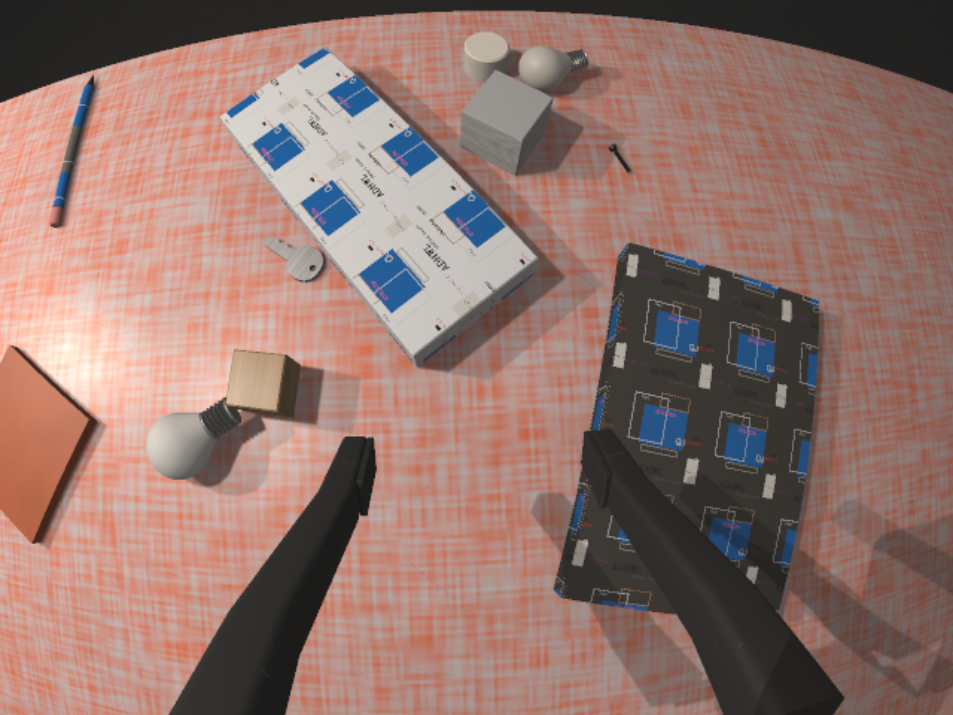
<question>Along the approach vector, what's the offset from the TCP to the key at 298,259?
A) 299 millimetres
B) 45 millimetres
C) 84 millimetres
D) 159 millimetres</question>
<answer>D)</answer>
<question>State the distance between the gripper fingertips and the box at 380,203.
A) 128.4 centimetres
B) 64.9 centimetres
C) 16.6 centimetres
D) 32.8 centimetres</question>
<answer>C)</answer>
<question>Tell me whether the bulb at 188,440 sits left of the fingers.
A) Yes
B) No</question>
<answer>A)</answer>
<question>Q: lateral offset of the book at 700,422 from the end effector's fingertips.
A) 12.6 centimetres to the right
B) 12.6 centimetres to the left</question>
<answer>A)</answer>
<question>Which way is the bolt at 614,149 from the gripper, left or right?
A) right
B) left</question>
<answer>A)</answer>
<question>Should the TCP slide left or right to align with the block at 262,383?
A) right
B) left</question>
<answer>B)</answer>
